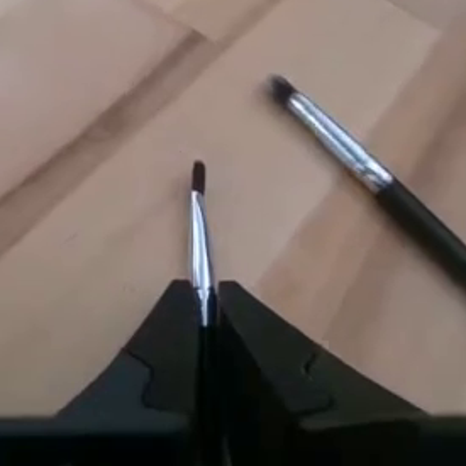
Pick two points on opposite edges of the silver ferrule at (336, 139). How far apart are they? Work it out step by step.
Physical size ≈ 3.0 cm
Edges: (291, 96), (384, 185)
Size in the image = √((384 - 291)² + (185 - 96)²) = 129 px
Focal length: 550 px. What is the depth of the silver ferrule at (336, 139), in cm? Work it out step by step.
Depth = focal length × physical size / size in the image = 550 × 3.0 / 129 = 12.8 cm
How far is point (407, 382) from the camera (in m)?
0.11
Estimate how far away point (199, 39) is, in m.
0.14
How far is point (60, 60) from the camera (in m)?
0.13
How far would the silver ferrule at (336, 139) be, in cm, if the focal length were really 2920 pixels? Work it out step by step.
Depth = focal length × physical size / size in the image = 2920 × 3.0 / 129 = 67.9 cm
